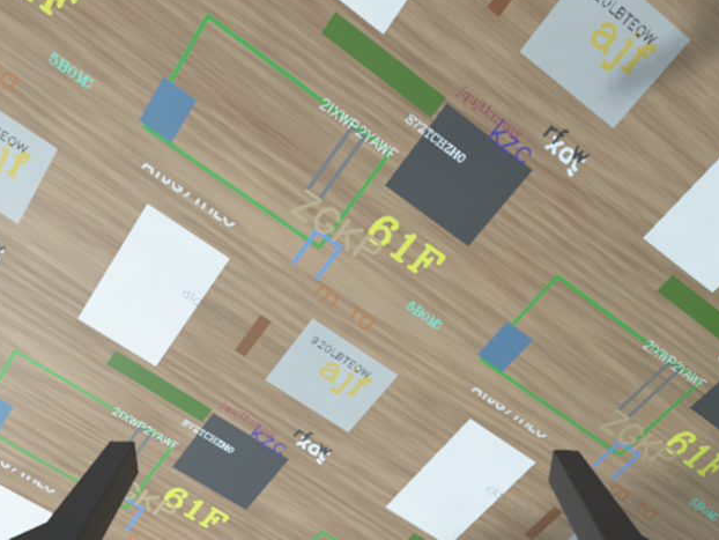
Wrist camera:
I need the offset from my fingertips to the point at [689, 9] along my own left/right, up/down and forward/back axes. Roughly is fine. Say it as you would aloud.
Fourteen centimetres right, twelve centimetres up, fourteen centimetres forward
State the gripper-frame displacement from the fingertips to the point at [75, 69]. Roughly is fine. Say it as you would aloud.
Twelve centimetres left, nine centimetres up, fourteen centimetres forward
